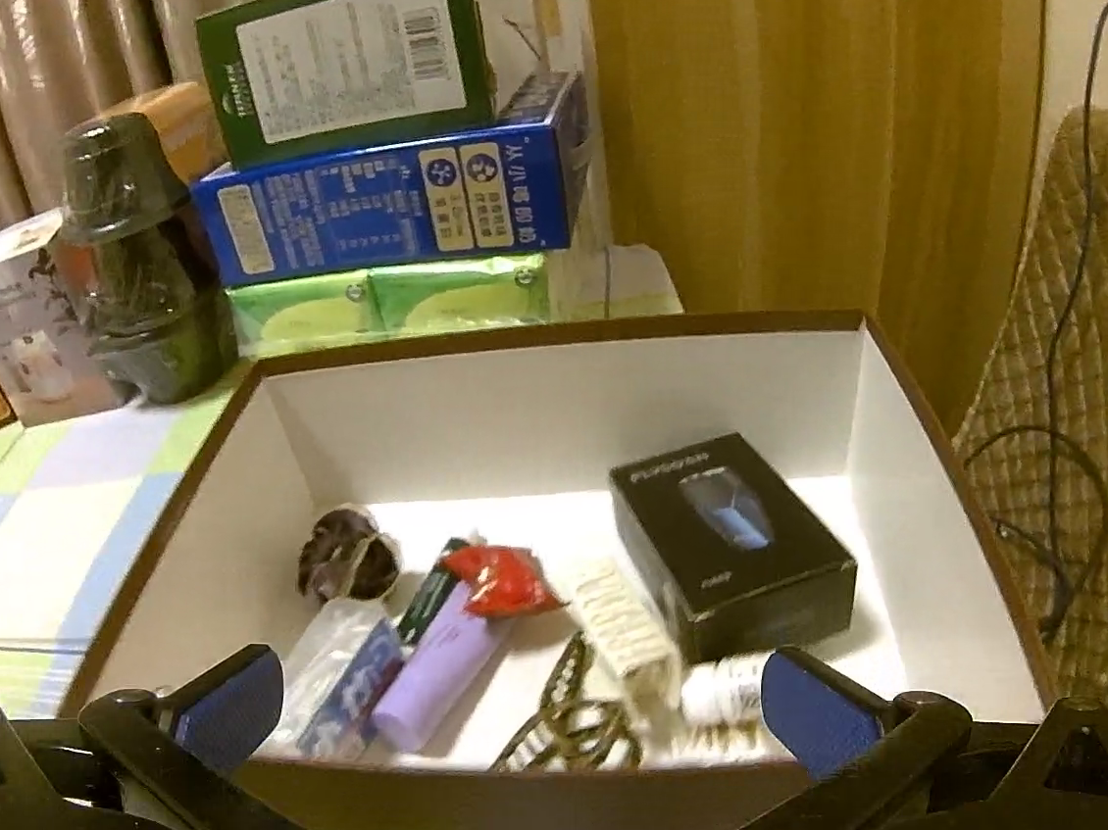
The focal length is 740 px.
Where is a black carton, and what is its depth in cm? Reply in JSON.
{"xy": [736, 548], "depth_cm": 31.3}
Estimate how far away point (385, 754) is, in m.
0.323
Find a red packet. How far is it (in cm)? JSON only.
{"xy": [500, 579], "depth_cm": 35.4}
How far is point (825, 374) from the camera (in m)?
0.370
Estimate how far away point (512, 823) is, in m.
0.213
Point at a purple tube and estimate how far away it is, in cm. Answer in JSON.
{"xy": [442, 657], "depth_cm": 34.1}
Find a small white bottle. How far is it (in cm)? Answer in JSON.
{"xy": [721, 685], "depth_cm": 27.5}
